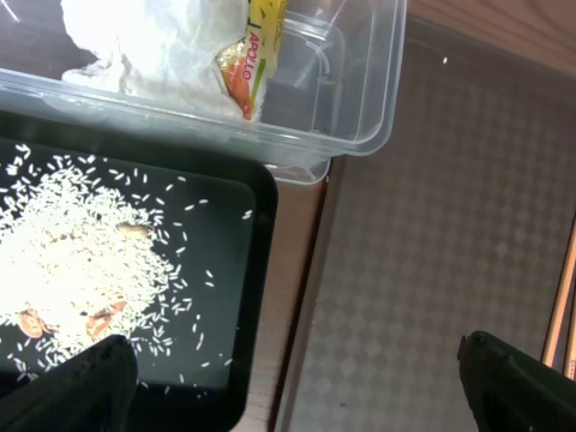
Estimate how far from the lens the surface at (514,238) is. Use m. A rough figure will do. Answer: 0.36 metres or so.
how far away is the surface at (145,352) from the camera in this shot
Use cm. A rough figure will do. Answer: Around 28 centimetres.
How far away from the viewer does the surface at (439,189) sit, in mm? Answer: Roughly 344 millimetres.
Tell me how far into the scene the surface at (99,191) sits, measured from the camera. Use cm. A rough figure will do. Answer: 28 centimetres from the camera.
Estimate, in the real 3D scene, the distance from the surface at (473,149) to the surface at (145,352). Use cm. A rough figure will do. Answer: Straight line: 33 centimetres.
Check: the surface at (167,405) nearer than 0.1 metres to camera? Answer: No.
